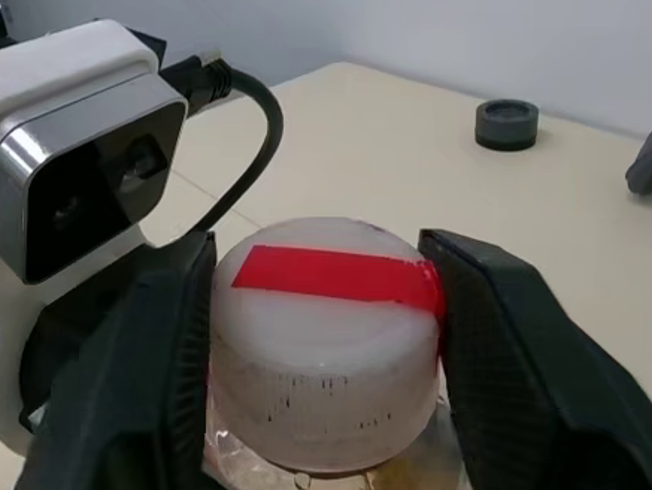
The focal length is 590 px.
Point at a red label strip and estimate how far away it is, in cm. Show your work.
Position in the image: (317, 272)
Endpoints: (245, 261), (440, 292)
Apparent size = √((440 - 245)² + (292 - 261)²) = 197 px
Real size ≈ 3.2 cm
Distance from the camera = focal length × real size / apparent size = 590 × 3.2 / 197 = 9.6 cm
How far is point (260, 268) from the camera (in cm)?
9.9
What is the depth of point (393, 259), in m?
0.097
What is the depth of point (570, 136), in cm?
61.5
